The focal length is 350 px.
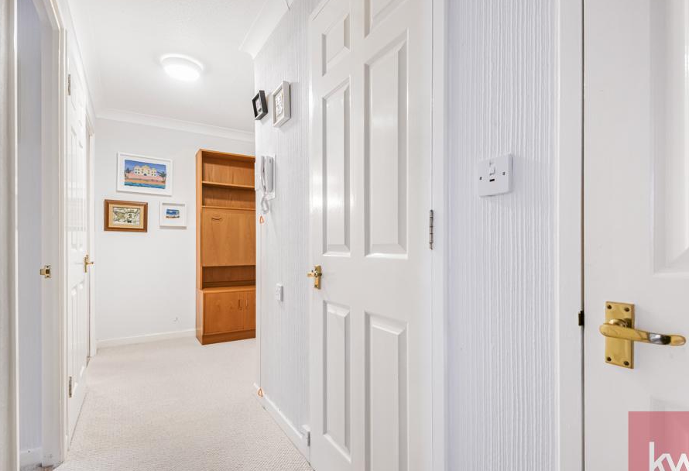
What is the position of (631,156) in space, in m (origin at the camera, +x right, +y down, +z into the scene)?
(0.52, -0.14, 0.65)

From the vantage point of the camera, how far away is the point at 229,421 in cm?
223

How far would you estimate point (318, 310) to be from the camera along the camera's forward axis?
1703 millimetres

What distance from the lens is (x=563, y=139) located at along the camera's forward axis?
2.46 ft

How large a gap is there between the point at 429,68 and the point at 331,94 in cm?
65

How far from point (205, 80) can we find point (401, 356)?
10.4ft

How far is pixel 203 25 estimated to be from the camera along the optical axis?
2490 millimetres

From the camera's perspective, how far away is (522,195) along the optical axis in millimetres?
840

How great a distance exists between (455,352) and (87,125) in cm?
377

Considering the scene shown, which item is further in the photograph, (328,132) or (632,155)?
(328,132)

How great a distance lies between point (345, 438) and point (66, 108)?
2212 mm

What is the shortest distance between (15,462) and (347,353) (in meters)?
1.18

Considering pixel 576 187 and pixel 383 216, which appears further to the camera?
pixel 383 216

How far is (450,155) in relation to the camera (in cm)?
103

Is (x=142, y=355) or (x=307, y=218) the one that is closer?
(x=307, y=218)

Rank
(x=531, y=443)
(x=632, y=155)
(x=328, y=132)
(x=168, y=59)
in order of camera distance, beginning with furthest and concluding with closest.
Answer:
(x=168, y=59)
(x=328, y=132)
(x=531, y=443)
(x=632, y=155)

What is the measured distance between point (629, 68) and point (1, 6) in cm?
165

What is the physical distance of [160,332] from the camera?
4152mm

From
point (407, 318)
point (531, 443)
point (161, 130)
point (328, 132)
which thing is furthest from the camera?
point (161, 130)

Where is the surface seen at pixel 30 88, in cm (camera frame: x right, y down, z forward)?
(-162, -75, 184)

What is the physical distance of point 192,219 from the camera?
173 inches

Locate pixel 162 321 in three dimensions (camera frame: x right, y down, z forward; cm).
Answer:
(-216, 103, 416)

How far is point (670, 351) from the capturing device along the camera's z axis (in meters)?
0.60
